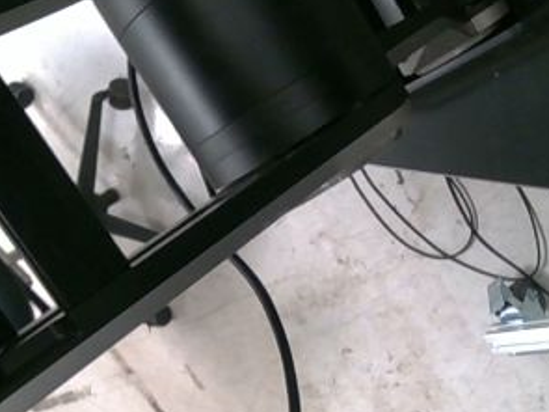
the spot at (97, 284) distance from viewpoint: 27.4cm
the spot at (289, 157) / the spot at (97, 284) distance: 11.1cm
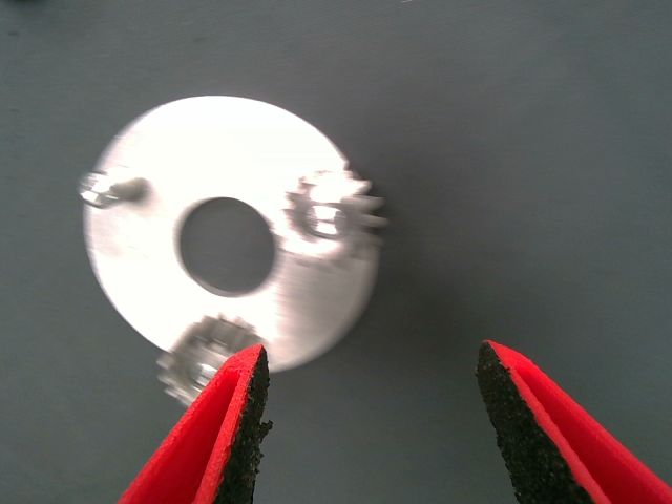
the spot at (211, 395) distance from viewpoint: 7.6cm
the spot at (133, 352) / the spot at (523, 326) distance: 20.3cm
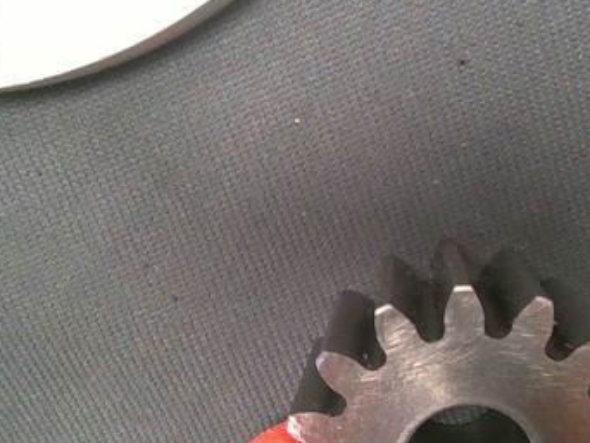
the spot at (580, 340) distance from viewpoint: 6.6cm
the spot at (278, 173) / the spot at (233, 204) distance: 0.8cm
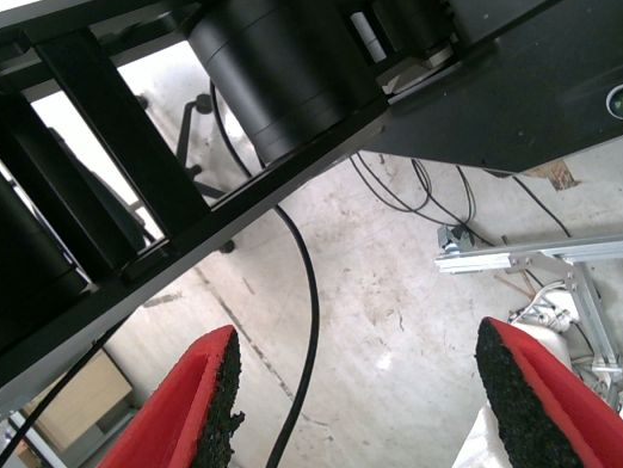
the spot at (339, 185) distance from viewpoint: 147.2cm
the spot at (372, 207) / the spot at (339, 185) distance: 13.0cm
